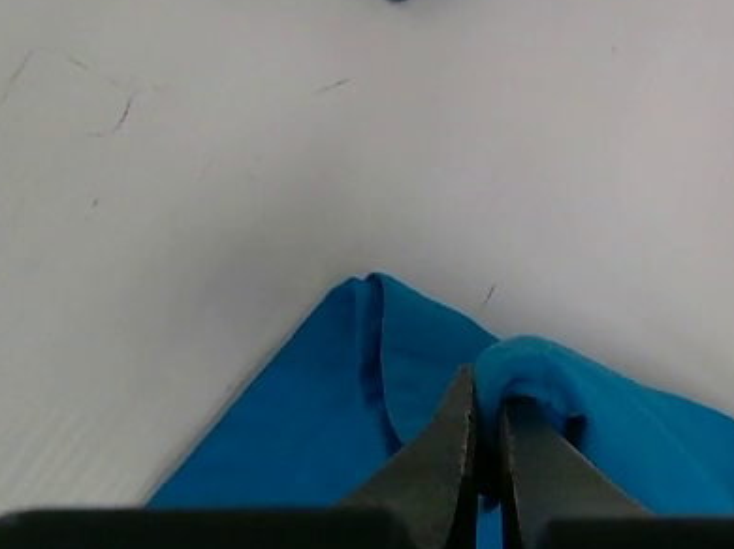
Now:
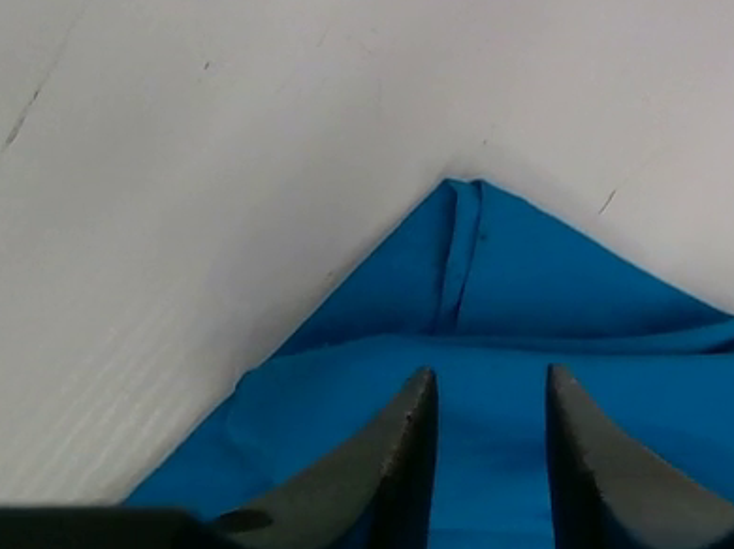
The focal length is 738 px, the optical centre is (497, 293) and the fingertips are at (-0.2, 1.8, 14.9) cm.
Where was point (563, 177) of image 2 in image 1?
[450, 271]
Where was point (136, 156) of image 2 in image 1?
[28, 294]
